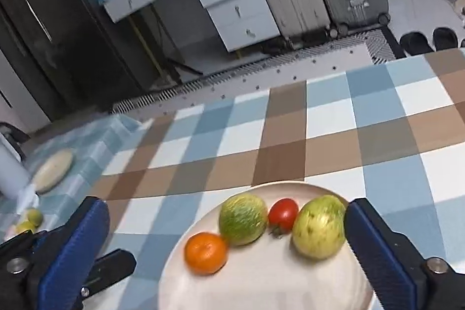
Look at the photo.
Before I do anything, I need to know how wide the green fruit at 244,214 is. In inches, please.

1.8 inches

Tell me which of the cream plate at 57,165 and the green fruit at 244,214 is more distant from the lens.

the cream plate

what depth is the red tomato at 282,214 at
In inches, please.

10.6 inches

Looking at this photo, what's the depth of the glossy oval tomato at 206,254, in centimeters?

26.2 centimeters

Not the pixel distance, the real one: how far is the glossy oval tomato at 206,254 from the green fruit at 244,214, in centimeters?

5.2 centimeters

